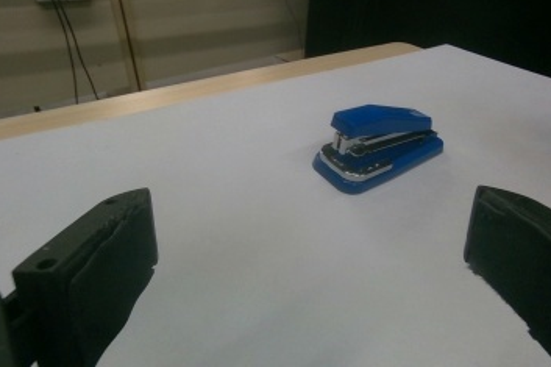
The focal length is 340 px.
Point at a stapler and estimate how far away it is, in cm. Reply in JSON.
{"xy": [384, 141], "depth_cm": 30.1}
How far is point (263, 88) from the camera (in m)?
0.437
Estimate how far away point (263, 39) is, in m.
1.704
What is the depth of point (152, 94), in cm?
46.3
